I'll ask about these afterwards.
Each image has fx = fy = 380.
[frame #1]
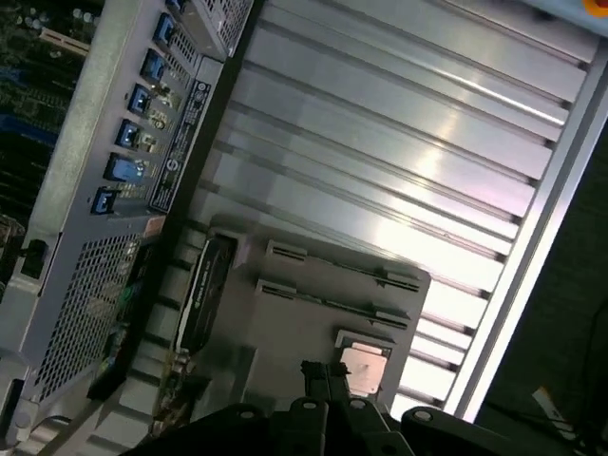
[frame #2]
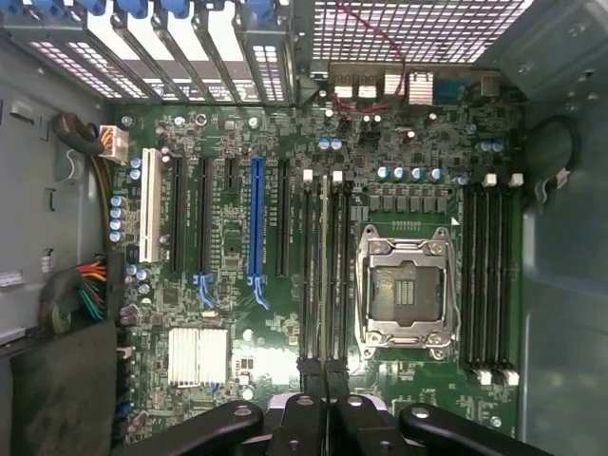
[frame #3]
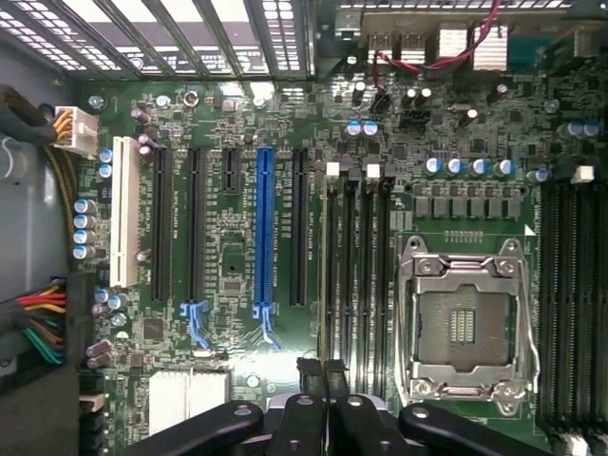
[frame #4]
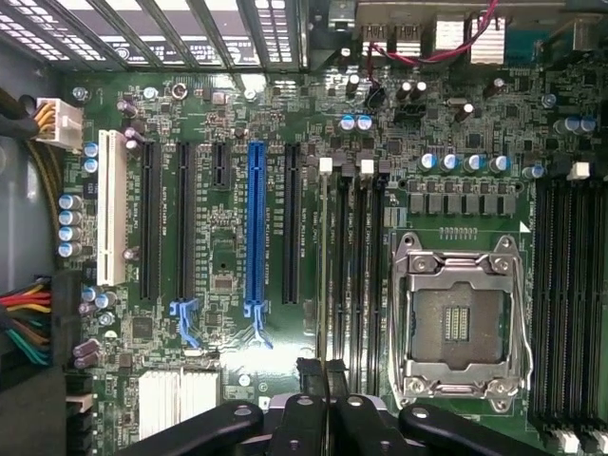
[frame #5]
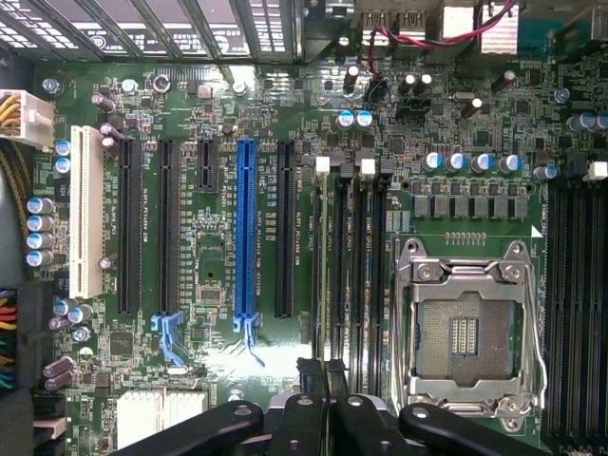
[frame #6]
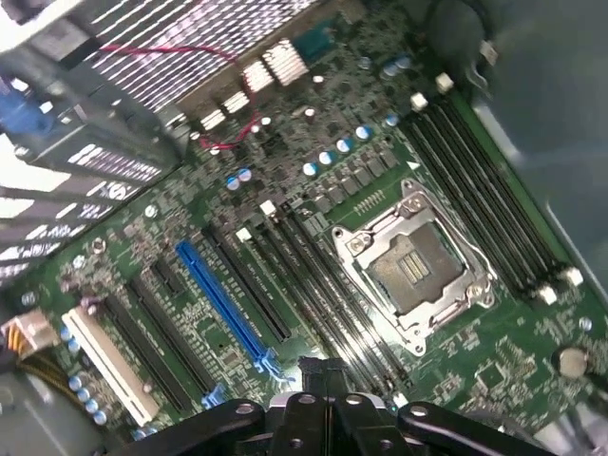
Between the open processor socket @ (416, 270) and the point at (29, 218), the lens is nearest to the point at (29, 218).
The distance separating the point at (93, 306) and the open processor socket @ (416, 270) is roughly 21 centimeters.
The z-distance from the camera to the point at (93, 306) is 24 centimeters.
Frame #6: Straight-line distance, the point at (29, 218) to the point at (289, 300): 15 centimeters.
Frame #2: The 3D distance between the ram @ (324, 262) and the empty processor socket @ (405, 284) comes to 7 centimeters.
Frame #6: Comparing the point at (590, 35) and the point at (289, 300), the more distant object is the point at (289, 300).
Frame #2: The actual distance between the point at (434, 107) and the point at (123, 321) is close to 29 centimeters.
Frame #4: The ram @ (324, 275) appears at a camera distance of 21 centimeters.
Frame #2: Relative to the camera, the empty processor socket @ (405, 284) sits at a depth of 29 centimeters.
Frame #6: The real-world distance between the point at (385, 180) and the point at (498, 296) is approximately 11 centimeters.
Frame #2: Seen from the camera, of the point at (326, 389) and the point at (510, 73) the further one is the point at (510, 73).
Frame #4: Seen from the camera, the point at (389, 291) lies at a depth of 21 centimeters.
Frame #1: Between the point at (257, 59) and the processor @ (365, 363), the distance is 30 centimeters.
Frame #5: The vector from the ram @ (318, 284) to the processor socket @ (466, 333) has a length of 8 centimeters.
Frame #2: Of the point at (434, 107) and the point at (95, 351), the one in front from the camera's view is the point at (95, 351).
